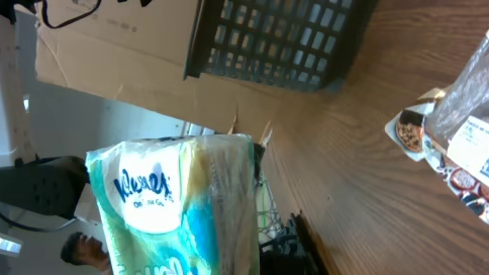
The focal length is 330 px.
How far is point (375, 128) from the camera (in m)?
0.460
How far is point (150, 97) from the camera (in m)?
0.956
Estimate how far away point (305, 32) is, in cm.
53.9
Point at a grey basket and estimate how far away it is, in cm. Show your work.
Location: (280, 43)
Endpoints: (190, 45), (357, 45)
Size in the image = 357 − 190 = 167 px
Physical size ≈ 28.5 cm
Distance from the camera = focal length × physical size ÷ size in the image = 330 × 28.5 ÷ 167 = 56.3 cm
